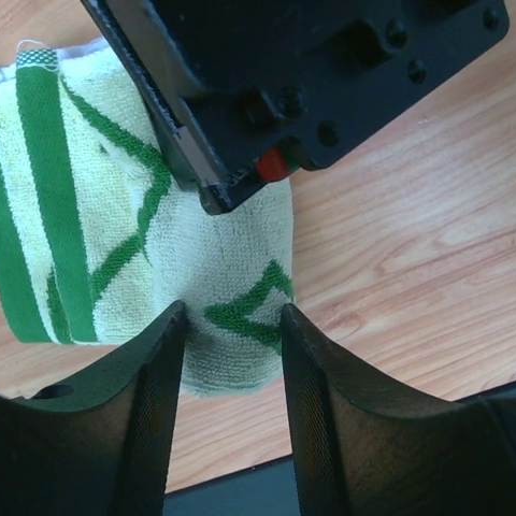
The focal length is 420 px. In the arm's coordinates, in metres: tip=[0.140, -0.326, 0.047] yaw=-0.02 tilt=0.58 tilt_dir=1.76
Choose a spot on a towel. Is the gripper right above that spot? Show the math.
Towel: pixel (96, 239)
Spot straight below the gripper: (233, 318)
Error right in the image: about -0.059 m
Error up in the image: about 0.022 m
Image right, in the arm's axes = (cos(yaw), sin(yaw)) = (cos(-0.02), sin(-0.02)) = (1.000, -0.020)
Image up, in the arm's axes = (-sin(yaw), cos(yaw)) = (0.020, 1.000)
Move = error right * image right + error up * image up = -0.059 * (1.000, -0.020) + 0.022 * (0.020, 1.000) = (-0.059, 0.023) m
Target = tip + move = (0.140, -0.326) + (-0.059, 0.023) = (0.081, -0.303) m
Distance to move = sqrt((-0.059)^2 + 0.023^2) = 0.063 m
Lined up (within 0.02 m)? 0.063 >= 0.02, so no
